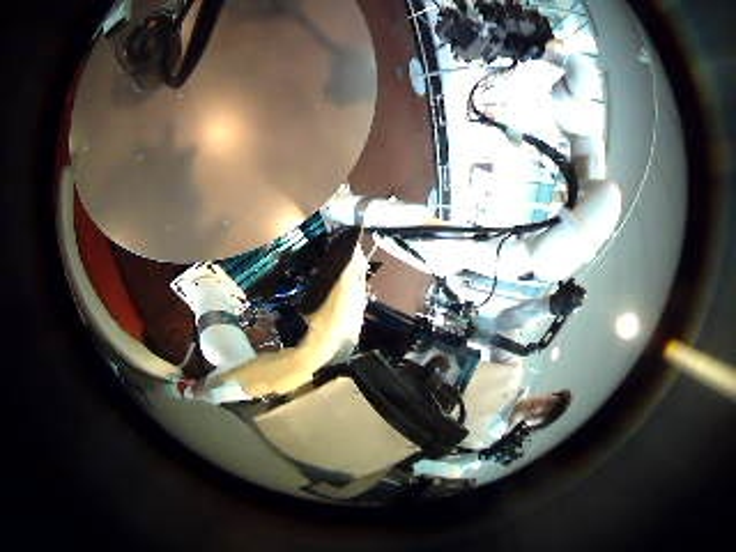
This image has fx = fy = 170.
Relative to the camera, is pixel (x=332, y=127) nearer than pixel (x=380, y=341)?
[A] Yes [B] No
A
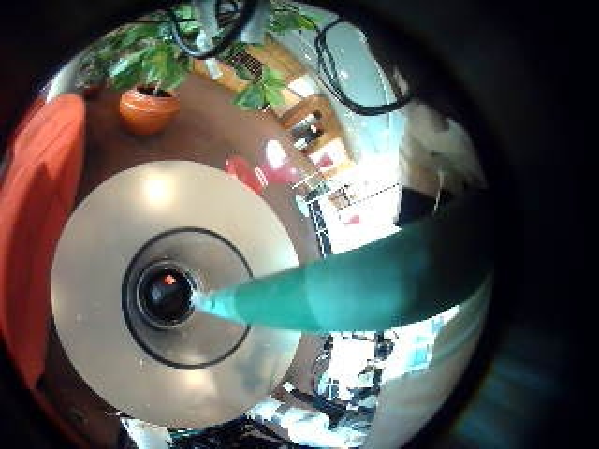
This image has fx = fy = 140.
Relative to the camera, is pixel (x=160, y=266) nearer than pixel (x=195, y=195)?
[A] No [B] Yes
B
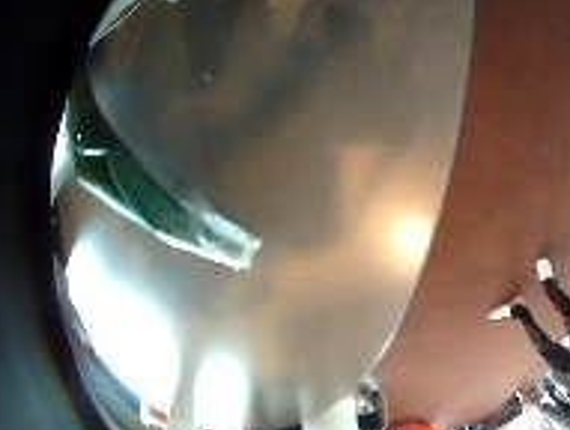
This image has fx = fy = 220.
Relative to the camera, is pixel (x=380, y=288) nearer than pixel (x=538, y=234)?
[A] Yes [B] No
A
